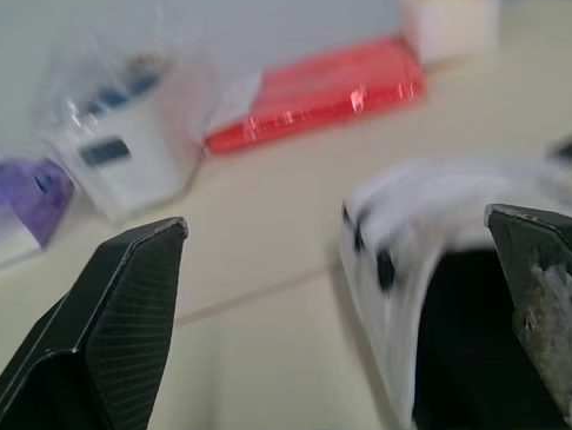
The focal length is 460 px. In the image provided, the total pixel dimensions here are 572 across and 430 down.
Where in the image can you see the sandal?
[437,219]

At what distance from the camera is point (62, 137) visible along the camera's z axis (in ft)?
1.146

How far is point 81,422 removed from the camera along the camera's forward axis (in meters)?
0.063

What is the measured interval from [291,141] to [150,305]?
358 mm

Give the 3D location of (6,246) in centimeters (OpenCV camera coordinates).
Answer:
(-23.4, 2.7, 39.0)

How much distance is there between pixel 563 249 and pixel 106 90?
38.0cm

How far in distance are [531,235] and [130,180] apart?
33.9cm

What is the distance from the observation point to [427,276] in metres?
0.143

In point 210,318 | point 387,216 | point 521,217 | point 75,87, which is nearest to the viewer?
point 521,217

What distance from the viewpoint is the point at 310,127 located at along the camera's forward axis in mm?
423

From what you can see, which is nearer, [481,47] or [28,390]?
[28,390]

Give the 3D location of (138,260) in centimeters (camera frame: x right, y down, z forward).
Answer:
(-2.4, 0.8, 7.7)

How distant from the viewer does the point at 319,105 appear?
16.52 inches

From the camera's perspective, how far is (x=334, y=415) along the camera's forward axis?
18.3cm

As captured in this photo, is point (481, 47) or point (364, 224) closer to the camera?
point (364, 224)

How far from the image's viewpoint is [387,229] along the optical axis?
0.623 feet

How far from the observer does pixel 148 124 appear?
0.375 meters
